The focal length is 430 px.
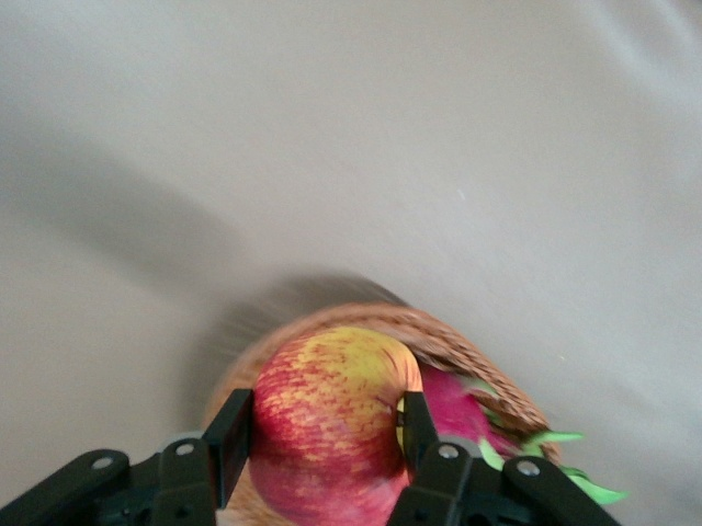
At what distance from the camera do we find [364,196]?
360 mm

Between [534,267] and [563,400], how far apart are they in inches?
6.26

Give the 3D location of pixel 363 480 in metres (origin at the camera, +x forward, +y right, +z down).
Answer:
(0.131, 0.003, 0.066)

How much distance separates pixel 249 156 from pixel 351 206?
9.2 centimetres

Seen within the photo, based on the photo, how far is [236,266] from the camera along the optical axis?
1.160 feet

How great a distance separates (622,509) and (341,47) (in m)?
0.60

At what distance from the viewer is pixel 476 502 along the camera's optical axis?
0.340 ft

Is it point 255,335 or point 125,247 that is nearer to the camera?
point 125,247

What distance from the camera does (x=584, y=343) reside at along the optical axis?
0.44m

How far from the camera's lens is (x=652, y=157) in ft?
1.32

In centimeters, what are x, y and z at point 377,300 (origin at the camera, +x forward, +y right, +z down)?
(38.5, 2.1, 3.0)

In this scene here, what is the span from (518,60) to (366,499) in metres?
0.36

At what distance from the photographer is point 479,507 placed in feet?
0.34

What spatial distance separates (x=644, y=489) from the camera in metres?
0.51

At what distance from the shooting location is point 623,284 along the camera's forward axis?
433mm

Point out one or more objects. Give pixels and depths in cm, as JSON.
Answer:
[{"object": "apple", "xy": [330, 421], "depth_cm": 13.3}]

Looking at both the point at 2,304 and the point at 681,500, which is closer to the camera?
the point at 2,304

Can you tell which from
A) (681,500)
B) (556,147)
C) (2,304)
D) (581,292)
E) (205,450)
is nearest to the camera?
(205,450)
